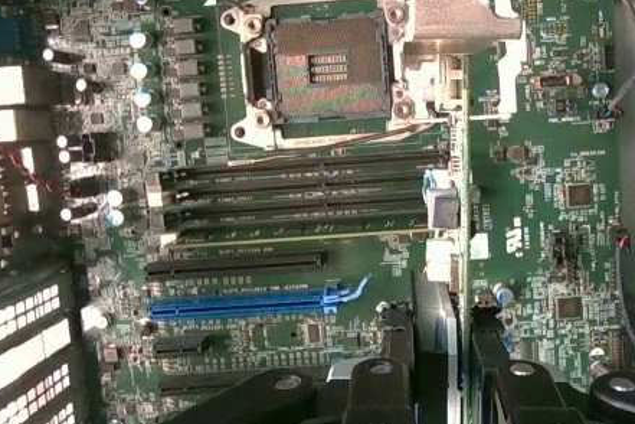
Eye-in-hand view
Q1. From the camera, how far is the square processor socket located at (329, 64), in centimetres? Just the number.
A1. 28.1

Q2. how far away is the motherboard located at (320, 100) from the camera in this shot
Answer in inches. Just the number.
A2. 11.1

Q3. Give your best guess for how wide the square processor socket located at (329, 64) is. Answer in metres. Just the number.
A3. 0.058

